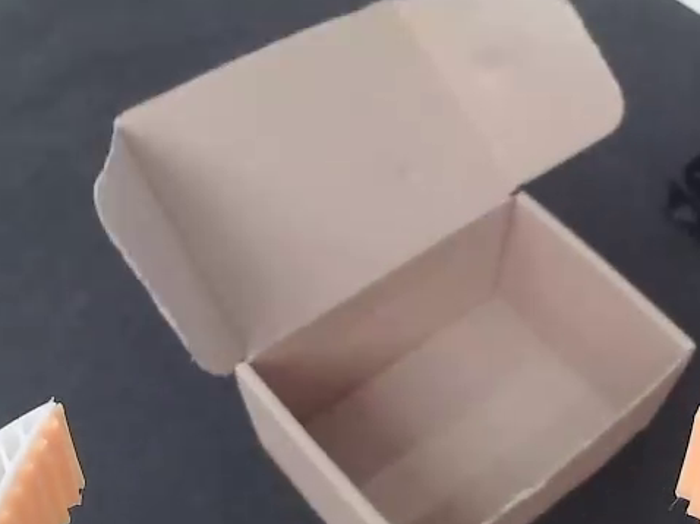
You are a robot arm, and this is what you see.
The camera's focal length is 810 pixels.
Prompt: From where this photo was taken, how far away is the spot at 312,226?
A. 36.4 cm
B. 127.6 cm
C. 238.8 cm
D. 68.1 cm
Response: A

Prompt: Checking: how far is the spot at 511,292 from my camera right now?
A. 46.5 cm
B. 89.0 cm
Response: A

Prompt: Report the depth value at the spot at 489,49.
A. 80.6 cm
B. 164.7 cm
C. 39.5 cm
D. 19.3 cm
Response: C

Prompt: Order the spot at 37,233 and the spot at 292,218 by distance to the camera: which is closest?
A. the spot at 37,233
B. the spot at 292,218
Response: B

